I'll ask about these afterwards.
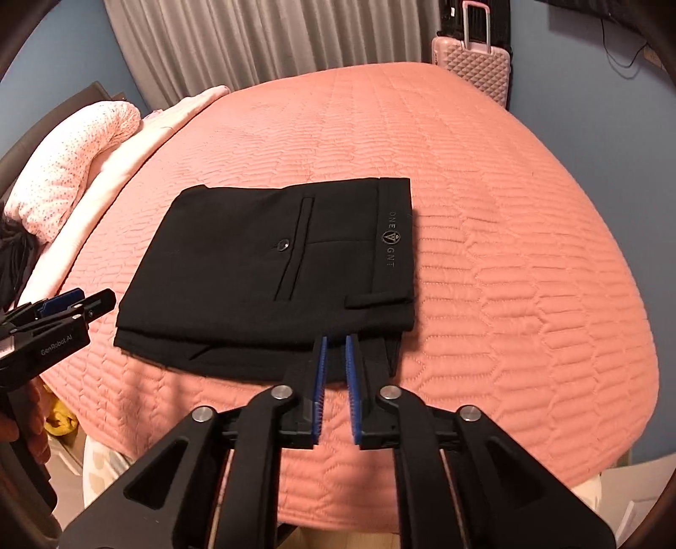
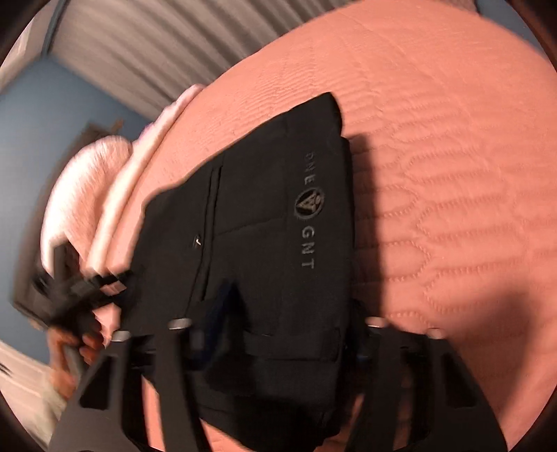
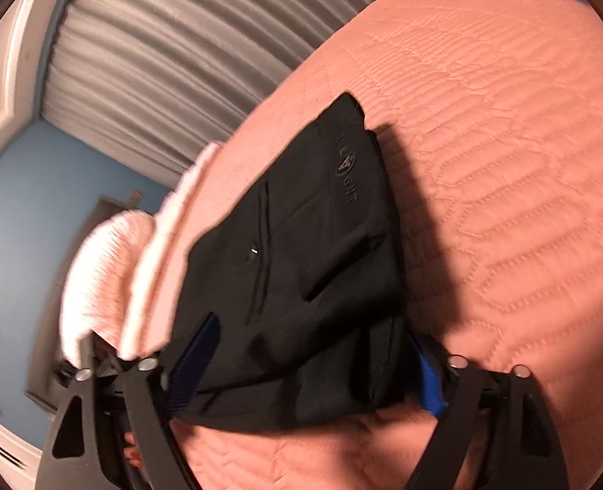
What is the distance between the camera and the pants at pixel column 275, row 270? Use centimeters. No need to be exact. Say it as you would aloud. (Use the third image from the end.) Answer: twenty-four centimetres
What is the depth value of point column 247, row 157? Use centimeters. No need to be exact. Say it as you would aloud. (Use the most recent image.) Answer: fifty-one centimetres
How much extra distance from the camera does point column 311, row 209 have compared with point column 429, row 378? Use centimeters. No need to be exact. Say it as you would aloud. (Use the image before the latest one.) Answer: six centimetres
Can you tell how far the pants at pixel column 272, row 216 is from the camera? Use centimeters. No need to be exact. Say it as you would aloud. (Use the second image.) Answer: thirteen centimetres
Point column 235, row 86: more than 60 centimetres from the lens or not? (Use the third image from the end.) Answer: yes
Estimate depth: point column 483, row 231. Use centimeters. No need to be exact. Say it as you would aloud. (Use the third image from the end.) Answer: twenty-seven centimetres
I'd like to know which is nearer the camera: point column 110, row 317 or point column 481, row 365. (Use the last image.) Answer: point column 481, row 365
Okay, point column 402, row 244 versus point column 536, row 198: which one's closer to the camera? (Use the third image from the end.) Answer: point column 402, row 244
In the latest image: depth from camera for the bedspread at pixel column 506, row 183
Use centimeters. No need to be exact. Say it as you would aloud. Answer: nine centimetres
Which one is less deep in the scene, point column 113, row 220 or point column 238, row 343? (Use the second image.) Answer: point column 238, row 343
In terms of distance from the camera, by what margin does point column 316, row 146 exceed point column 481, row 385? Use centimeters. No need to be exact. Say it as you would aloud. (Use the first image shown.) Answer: twenty-six centimetres
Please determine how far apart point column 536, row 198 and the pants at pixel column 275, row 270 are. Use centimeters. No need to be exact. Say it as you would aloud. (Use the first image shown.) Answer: thirty-seven centimetres
